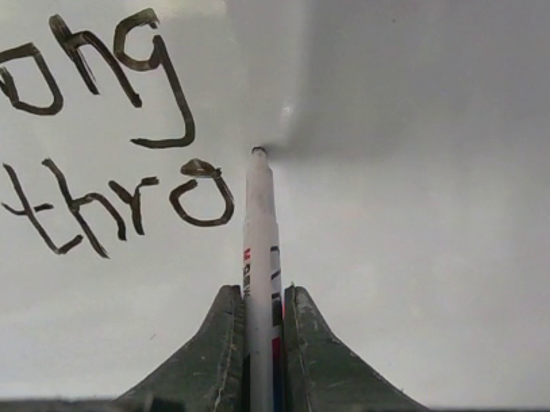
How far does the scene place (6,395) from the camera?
29.3 cm

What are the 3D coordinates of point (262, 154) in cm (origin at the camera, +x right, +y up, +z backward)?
(-0.4, 1.6, -18.6)

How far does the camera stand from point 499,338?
9.60 inches

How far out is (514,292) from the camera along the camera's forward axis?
0.737 feet

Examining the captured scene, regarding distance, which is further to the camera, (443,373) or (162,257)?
(443,373)

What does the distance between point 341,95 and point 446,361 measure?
14.5cm

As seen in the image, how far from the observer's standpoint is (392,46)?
0.161 m

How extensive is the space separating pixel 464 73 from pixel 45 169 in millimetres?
136

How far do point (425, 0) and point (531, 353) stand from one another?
168mm

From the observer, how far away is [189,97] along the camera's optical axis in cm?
17.5

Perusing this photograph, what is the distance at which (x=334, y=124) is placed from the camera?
17.9cm

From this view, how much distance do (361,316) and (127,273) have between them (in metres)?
0.097

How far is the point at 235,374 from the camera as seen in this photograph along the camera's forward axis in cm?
8.6

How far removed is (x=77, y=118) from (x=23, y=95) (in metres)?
0.017

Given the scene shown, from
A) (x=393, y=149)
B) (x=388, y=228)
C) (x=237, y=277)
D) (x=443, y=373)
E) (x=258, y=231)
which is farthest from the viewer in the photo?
(x=443, y=373)

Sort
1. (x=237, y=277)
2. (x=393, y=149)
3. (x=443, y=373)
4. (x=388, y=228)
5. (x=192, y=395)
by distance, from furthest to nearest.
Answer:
(x=443, y=373), (x=237, y=277), (x=388, y=228), (x=393, y=149), (x=192, y=395)

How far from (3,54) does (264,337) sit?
11.9 centimetres

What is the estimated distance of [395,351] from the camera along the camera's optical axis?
25.5 centimetres

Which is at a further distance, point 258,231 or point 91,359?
point 91,359

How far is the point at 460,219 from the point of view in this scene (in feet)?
0.662

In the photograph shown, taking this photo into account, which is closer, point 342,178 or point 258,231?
point 258,231

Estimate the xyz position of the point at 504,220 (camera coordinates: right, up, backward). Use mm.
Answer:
(79, -5, -201)

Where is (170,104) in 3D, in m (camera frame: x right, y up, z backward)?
(-0.031, 0.030, -0.177)
